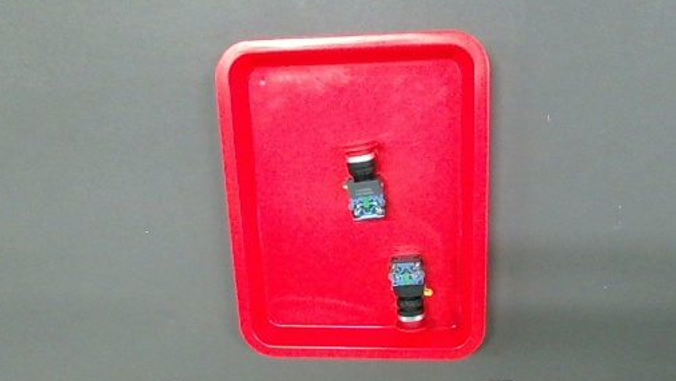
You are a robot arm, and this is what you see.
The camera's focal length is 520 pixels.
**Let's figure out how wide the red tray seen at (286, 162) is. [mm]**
It's about 271 mm across.

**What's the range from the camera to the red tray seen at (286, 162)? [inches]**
It's about 22 in away.

